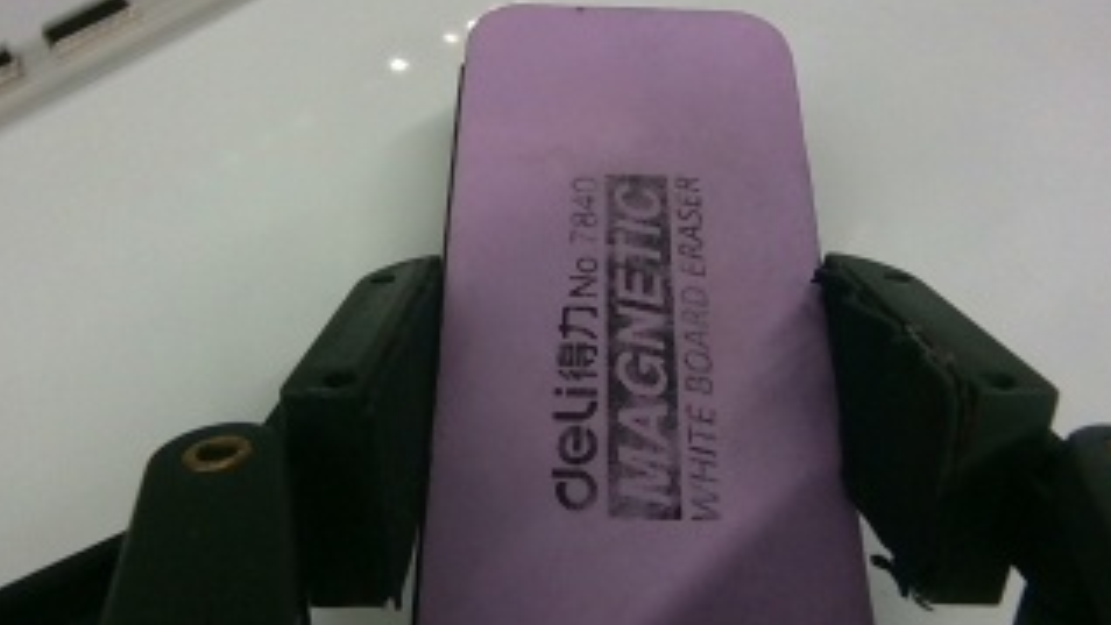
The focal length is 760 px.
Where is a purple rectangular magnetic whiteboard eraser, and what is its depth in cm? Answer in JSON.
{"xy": [644, 570], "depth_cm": 7.7}
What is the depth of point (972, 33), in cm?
15.6
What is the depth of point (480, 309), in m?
0.089
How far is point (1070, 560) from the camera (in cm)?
6.1
